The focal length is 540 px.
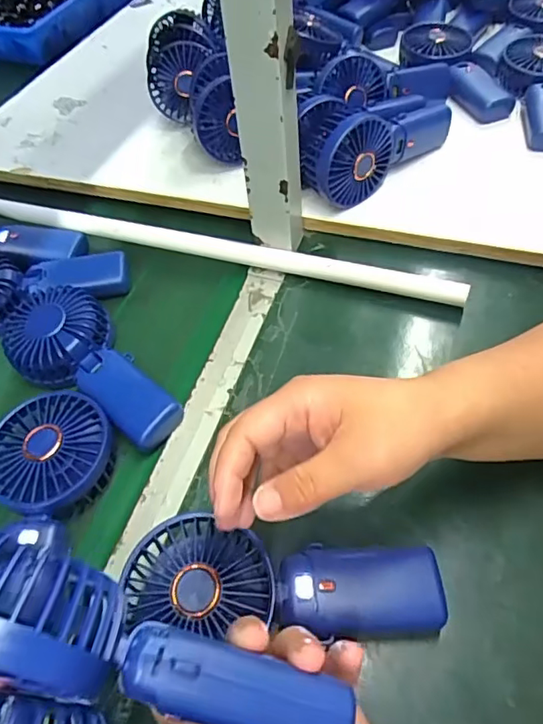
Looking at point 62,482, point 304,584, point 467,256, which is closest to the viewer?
point 304,584

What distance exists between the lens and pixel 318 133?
1.533ft

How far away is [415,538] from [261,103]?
0.32 meters

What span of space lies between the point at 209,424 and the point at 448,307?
22.6cm

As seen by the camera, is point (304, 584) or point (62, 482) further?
point (62, 482)

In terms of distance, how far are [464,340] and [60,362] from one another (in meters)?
0.34

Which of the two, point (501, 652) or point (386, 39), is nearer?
point (501, 652)

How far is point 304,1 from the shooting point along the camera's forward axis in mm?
680

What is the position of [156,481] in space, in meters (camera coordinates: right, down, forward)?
(-0.084, 0.085, 0.405)

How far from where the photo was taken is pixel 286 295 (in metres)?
0.49

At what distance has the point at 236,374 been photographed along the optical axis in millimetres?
452

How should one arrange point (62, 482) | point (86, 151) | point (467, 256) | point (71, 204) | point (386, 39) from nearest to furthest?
point (62, 482)
point (467, 256)
point (71, 204)
point (86, 151)
point (386, 39)

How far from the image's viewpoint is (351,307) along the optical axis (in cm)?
48.3

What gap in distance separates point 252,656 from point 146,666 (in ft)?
0.14

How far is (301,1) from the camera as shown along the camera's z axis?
67.8 cm

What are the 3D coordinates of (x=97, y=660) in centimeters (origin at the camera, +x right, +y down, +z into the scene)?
(-6.5, 11.0, 21.5)

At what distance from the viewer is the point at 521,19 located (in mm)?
650

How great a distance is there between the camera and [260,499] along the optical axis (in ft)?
0.86

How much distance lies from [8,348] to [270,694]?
348mm

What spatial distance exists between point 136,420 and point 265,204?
8.29 inches

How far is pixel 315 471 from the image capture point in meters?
0.25

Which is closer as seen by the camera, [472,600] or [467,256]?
[472,600]

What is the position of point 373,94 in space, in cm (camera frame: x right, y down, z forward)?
(11.0, -28.7, 54.5)
